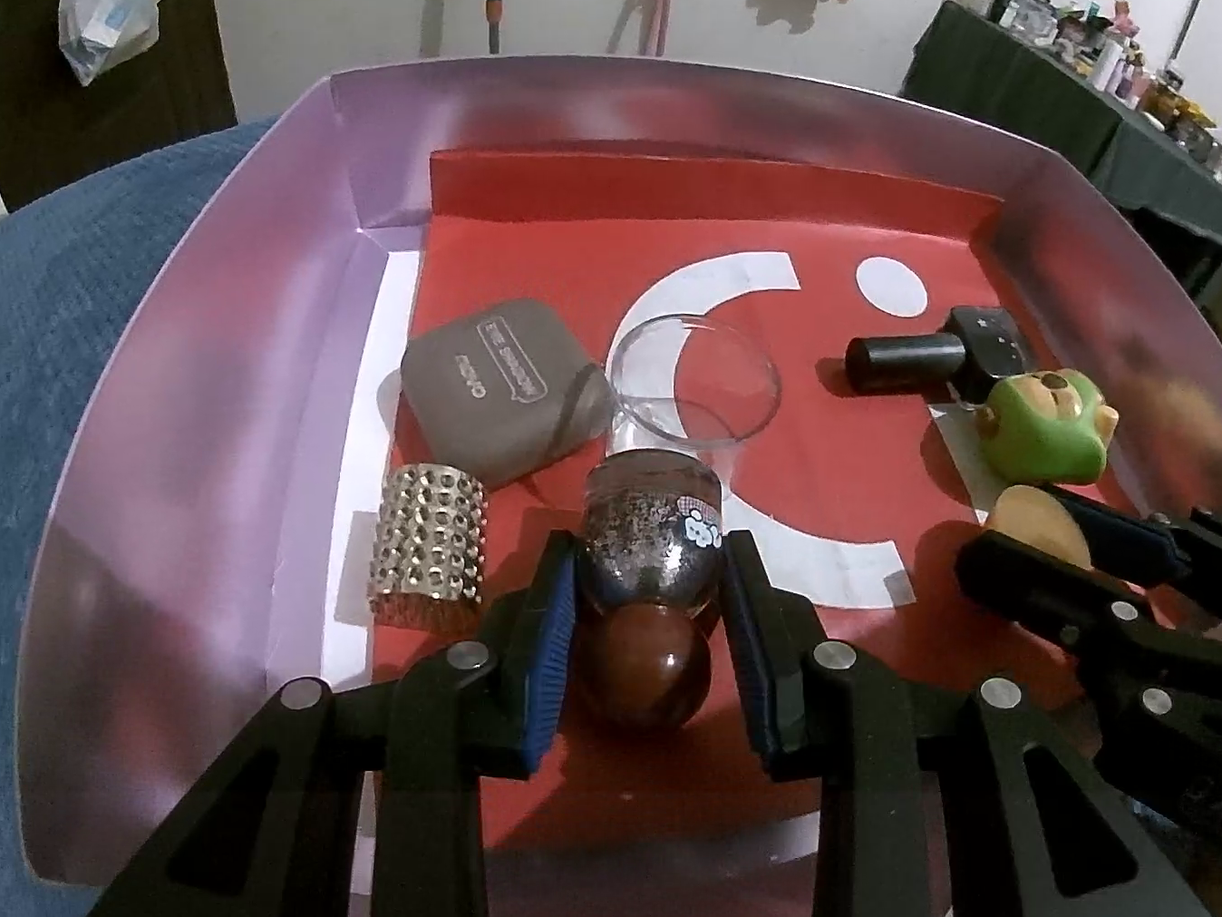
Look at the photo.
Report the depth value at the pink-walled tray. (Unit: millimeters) About 95 millimetres.
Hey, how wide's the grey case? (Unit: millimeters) 47 millimetres wide.
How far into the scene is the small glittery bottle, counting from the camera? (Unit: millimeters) Estimated at 104 millimetres.
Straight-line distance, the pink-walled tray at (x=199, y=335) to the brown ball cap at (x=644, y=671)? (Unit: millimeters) 117 millimetres or so.
